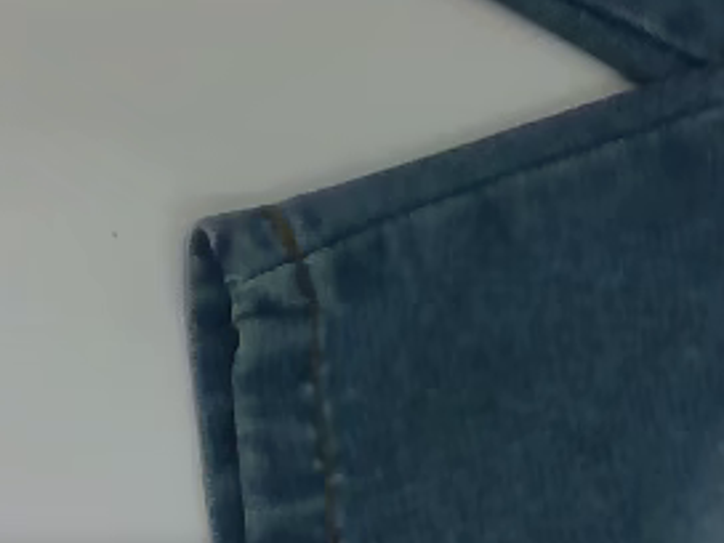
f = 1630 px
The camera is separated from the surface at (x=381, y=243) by 261 millimeters.
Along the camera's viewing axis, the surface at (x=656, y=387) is 267 millimeters out.
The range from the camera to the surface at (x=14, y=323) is 263 millimeters.
